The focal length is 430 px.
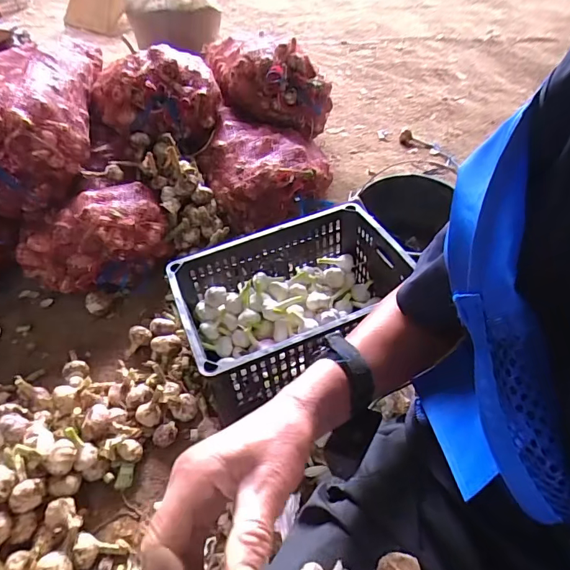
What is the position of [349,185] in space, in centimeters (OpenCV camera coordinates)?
(21.3, -32.8, 140.9)

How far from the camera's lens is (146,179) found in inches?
46.42

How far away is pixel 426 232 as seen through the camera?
1.091 m

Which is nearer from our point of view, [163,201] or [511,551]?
[511,551]

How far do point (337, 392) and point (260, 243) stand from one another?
2.042ft

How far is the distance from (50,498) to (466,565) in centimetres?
70.4

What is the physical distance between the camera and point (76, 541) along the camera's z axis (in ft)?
2.321

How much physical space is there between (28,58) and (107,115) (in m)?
0.213

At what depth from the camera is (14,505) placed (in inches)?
27.44

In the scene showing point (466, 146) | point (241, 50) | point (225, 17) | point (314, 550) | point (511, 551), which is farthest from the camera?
point (225, 17)

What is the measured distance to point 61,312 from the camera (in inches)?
41.70

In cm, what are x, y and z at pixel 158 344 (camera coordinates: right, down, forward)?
(-27.5, 12.9, 93.2)

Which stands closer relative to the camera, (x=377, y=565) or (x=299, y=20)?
(x=377, y=565)

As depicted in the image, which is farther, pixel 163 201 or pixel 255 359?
pixel 163 201

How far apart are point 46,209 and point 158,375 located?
0.509 meters

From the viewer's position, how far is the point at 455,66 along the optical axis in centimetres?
203.4

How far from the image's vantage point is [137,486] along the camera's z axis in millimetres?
799

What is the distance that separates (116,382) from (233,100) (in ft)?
2.950

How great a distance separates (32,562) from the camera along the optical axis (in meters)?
0.674

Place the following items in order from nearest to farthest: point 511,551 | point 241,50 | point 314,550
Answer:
point 511,551 → point 314,550 → point 241,50

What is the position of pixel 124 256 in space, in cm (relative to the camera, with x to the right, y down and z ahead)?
(-39.1, -7.0, 104.5)

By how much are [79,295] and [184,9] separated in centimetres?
135.2

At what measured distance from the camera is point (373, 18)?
2434mm
